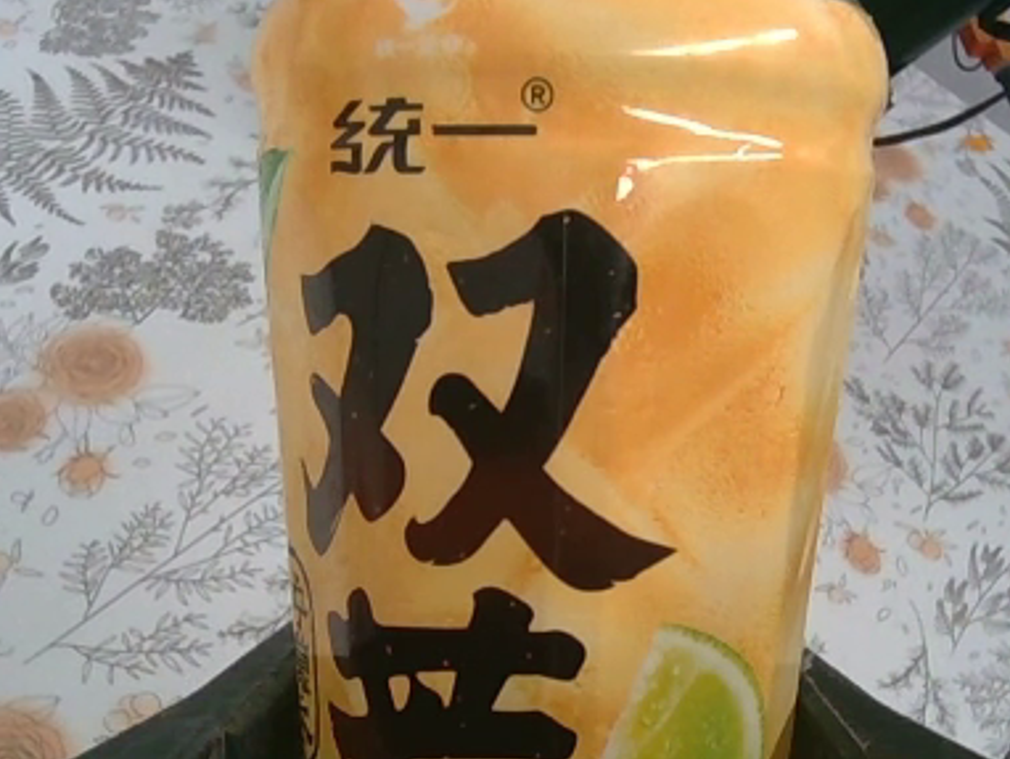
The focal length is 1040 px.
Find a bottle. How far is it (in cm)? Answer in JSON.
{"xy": [575, 101], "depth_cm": 7.6}
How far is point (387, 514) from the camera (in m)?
0.088
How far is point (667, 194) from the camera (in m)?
0.079
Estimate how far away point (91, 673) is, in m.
0.357
